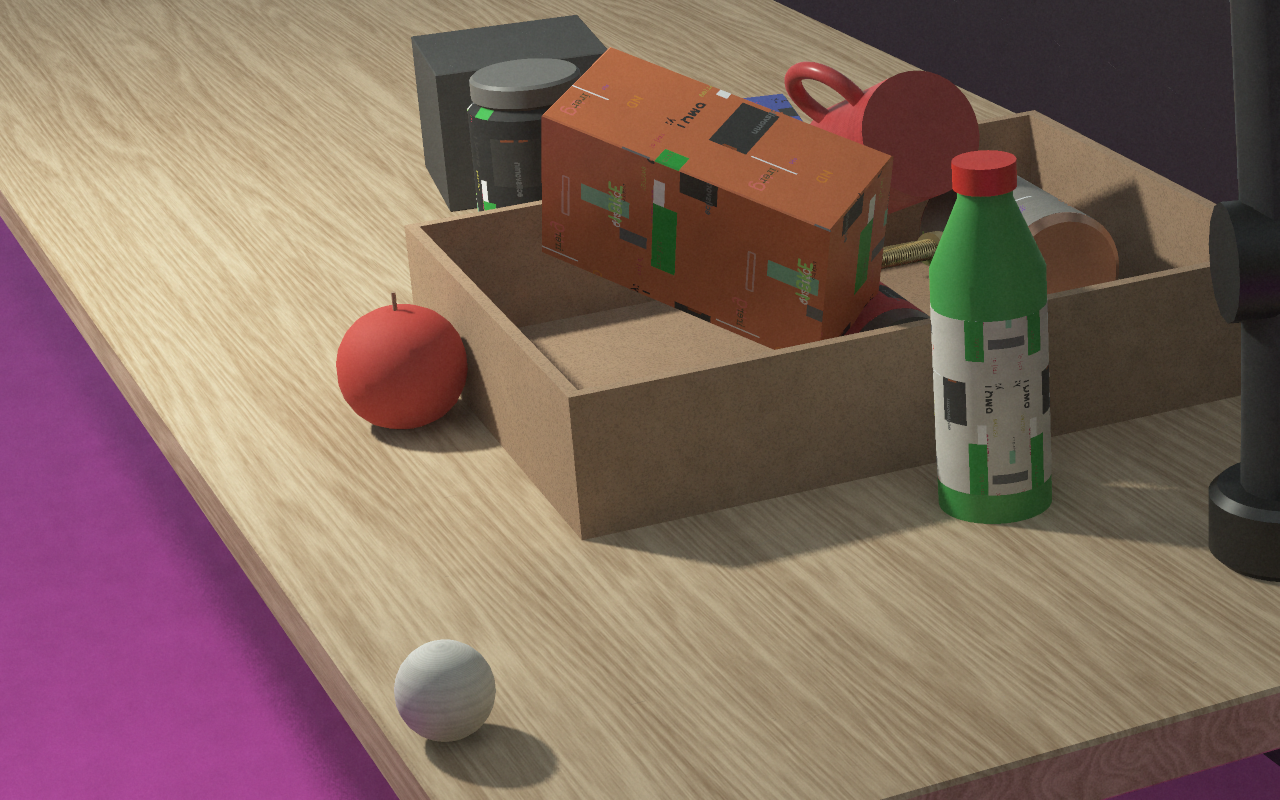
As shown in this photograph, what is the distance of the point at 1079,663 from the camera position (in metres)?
1.21

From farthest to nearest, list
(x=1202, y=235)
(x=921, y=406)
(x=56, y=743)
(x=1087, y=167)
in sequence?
1. (x=56, y=743)
2. (x=1087, y=167)
3. (x=1202, y=235)
4. (x=921, y=406)

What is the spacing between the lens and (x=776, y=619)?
1.27 m

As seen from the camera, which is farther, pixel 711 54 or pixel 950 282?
pixel 711 54

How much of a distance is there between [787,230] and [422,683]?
0.34m

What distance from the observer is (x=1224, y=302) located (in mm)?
1240

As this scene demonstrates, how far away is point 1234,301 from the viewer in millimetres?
1222

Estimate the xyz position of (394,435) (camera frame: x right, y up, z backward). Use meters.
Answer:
(-0.132, -0.019, -1.505)

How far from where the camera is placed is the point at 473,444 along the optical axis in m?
1.48

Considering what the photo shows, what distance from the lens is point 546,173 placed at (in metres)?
1.45

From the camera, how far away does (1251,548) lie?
125.7cm

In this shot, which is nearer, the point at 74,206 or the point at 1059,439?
the point at 1059,439

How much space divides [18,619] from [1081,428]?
159.8 cm

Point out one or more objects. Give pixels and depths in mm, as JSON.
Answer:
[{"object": "mug", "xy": [896, 124], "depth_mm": 1560}, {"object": "bottle", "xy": [990, 351], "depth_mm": 1308}]

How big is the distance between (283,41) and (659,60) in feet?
1.13

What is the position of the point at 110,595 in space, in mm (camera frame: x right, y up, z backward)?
(-532, -196, -2815)

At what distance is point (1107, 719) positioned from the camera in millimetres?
1157

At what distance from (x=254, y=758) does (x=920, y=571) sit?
1.29 meters
